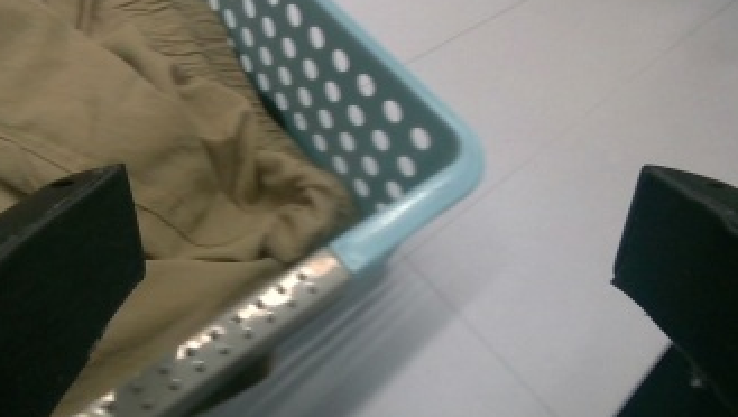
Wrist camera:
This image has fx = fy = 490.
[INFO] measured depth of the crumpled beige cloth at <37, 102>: 14.5 centimetres
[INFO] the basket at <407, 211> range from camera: 13.7 centimetres
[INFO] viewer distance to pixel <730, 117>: 32.7 centimetres
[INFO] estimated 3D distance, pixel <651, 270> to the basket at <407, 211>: 6.5 centimetres
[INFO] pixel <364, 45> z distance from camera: 17.3 centimetres
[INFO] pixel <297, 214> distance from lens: 16.6 centimetres
